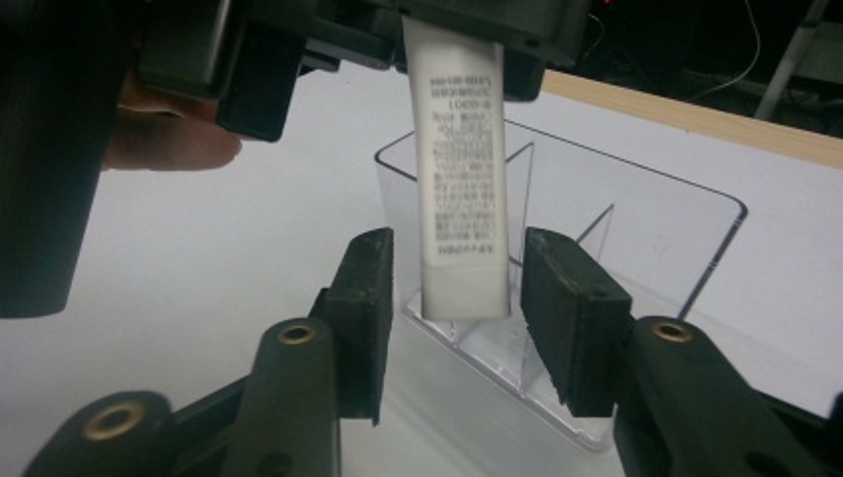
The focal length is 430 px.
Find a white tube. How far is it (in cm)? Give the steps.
Pixel: (454, 62)
Endpoints: (453, 33), (461, 319)
Size in pixels = sqrt((461 - 453)**2 + (319 - 33)**2) = 286 px
Real size ~ 5.2 cm
Distance from the camera = focal length * real size / size in pixels = 430 * 5.2 / 286 = 7.8 cm
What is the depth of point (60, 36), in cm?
7.6
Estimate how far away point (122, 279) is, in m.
0.285
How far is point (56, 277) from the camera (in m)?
0.085
